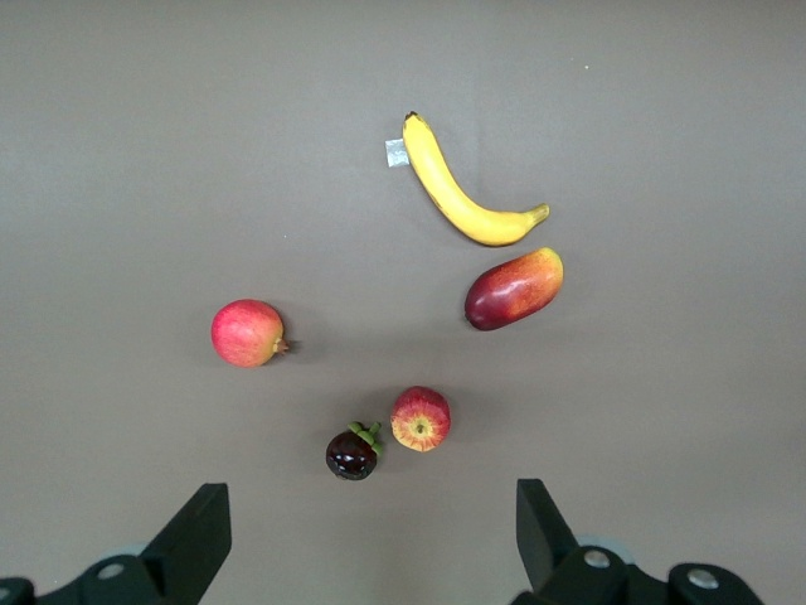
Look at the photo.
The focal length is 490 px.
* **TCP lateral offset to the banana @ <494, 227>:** 10.4 centimeters right
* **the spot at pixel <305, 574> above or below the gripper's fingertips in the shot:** below
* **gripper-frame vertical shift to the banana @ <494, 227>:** 11.7 centimeters up
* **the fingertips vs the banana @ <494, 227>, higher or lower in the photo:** lower
